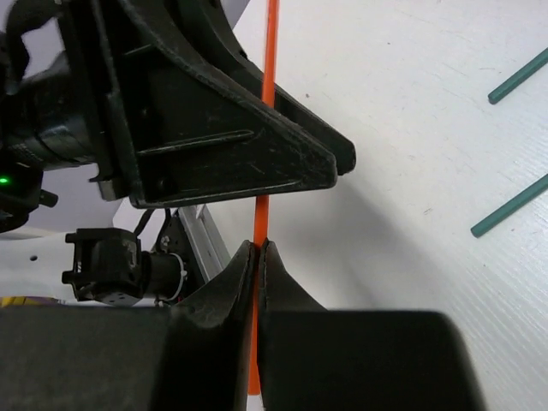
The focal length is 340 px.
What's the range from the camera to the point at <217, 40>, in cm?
Somewhere near 15.8 cm.
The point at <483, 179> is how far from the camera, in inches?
Roughly 9.4 in from the viewpoint.
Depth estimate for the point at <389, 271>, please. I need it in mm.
That's 273 mm.
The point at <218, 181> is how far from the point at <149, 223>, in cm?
The distance is about 51.1 cm.
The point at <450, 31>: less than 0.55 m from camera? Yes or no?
yes
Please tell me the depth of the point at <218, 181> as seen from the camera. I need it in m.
Depth: 0.139 m.
